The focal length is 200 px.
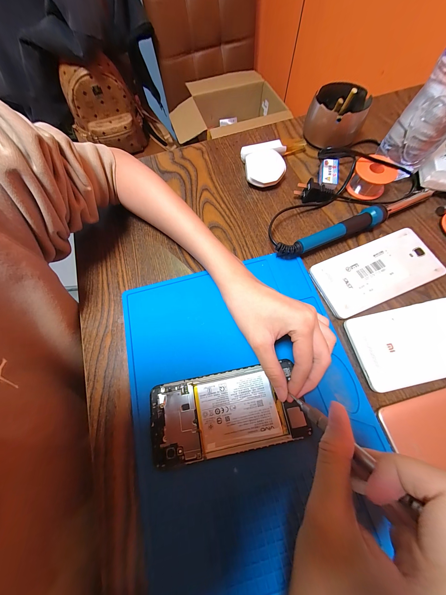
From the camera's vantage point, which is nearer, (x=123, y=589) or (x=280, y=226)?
(x=123, y=589)

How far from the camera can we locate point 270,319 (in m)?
0.18

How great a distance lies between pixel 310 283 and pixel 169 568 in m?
0.29

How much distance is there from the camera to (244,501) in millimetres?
174

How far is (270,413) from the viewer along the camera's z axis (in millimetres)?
191

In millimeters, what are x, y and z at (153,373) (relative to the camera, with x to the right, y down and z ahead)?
(-75, 82, 214)

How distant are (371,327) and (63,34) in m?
0.96

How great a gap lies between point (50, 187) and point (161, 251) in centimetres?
12.2

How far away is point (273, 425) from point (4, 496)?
234mm

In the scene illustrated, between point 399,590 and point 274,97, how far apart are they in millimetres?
1120

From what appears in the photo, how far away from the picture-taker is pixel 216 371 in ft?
0.69

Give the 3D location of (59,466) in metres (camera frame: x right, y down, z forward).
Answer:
(-0.175, 0.180, 0.212)

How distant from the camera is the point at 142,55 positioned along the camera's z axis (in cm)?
83.4

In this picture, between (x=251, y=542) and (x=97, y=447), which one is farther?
(x=97, y=447)

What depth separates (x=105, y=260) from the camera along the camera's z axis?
270mm

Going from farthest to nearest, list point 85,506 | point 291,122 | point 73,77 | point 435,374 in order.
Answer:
point 73,77, point 291,122, point 85,506, point 435,374

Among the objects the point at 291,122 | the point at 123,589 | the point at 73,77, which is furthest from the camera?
the point at 73,77

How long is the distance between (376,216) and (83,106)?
2.923 feet

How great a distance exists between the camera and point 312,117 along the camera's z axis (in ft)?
1.05

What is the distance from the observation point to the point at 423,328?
0.21 metres

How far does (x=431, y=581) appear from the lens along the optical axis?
0.07m

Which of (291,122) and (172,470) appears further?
(291,122)

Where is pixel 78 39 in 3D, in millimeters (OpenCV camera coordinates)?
(-365, -652, 500)
